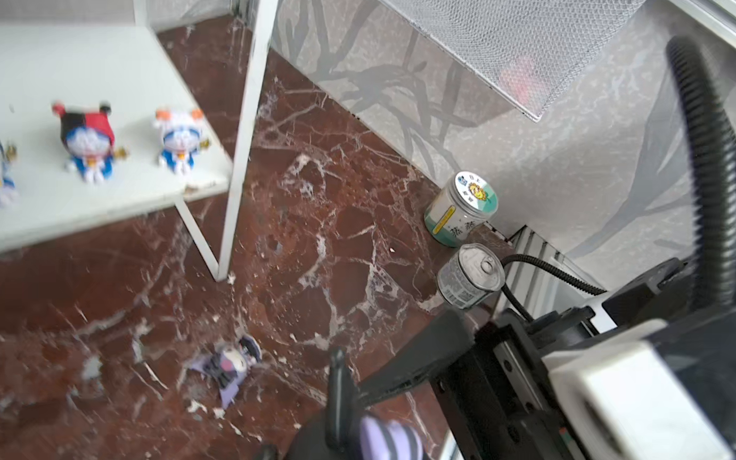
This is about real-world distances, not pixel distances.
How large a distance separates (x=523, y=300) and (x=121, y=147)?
58.8 centimetres

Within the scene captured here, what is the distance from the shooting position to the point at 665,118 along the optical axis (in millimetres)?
553

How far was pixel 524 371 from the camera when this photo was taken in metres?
0.174

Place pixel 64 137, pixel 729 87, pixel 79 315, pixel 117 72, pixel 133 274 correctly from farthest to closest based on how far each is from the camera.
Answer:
pixel 729 87 → pixel 133 274 → pixel 79 315 → pixel 117 72 → pixel 64 137

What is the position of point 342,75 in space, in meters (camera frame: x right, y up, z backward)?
(-0.055, 0.296, -0.765)

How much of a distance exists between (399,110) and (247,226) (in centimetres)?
41.1

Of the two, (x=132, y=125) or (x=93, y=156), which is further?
(x=132, y=125)

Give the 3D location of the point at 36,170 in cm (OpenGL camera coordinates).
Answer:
(-22.5, 3.7, -23.1)

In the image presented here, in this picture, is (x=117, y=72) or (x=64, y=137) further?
(x=117, y=72)

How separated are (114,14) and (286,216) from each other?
43.3 centimetres

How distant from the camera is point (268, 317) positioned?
413 millimetres

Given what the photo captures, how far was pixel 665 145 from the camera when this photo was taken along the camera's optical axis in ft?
1.865

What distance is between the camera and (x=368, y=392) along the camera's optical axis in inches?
6.32

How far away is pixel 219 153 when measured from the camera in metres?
0.304

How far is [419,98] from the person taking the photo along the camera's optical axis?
28.04 inches

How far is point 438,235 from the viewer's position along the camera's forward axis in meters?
0.601

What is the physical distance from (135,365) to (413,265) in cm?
38.0

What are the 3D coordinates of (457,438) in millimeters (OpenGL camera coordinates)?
(51, -114, -204)

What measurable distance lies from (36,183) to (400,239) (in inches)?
17.43

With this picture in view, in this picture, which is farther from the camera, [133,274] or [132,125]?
[133,274]

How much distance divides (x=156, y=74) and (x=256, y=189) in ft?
0.672

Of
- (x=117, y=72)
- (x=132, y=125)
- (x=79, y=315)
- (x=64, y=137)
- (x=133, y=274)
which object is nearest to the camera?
(x=64, y=137)

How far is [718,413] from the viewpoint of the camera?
89mm
